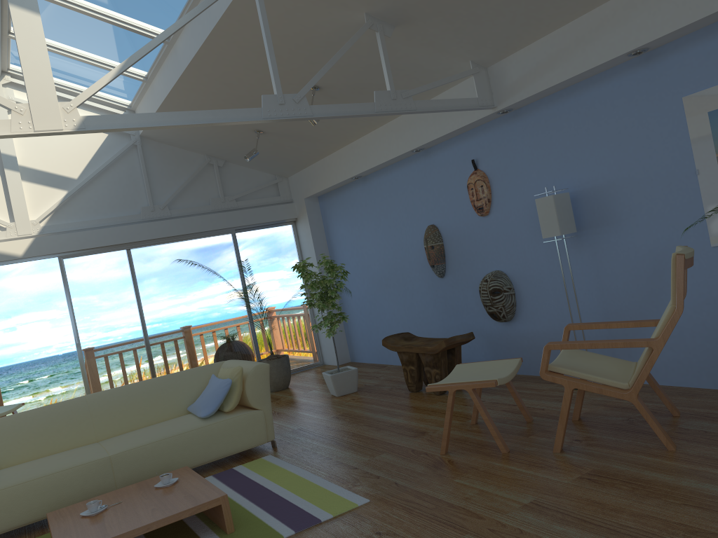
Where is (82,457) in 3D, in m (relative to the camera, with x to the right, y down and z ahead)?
(-1.81, 1.23, 4.07)

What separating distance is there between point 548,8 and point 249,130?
12.1 feet

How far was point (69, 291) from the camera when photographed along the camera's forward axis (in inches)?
271

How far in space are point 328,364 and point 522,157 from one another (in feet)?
14.0

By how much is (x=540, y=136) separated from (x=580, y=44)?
0.83m

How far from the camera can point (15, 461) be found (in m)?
4.33

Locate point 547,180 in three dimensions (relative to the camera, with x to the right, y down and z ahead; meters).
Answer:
(1.46, -0.69, 4.84)

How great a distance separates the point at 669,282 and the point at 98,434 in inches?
164

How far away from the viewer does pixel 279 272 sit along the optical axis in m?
8.21

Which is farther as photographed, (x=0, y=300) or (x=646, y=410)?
(x=0, y=300)

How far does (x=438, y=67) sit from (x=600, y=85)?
50.6 inches

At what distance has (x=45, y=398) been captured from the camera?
12499 millimetres

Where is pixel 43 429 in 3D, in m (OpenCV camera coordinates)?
(-2.26, 1.15, 4.46)

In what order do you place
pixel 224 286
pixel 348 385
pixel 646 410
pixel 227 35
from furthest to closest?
1. pixel 224 286
2. pixel 348 385
3. pixel 227 35
4. pixel 646 410

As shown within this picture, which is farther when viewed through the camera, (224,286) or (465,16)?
(224,286)

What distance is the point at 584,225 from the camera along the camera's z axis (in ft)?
15.1

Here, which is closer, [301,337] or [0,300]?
[301,337]

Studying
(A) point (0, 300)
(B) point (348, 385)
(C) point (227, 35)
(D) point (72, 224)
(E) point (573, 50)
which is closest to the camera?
(E) point (573, 50)

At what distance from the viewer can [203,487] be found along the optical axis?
3364 mm

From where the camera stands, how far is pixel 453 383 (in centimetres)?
373

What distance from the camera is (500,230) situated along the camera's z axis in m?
5.37

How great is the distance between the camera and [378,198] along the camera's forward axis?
6.89 metres

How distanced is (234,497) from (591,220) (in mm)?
3108
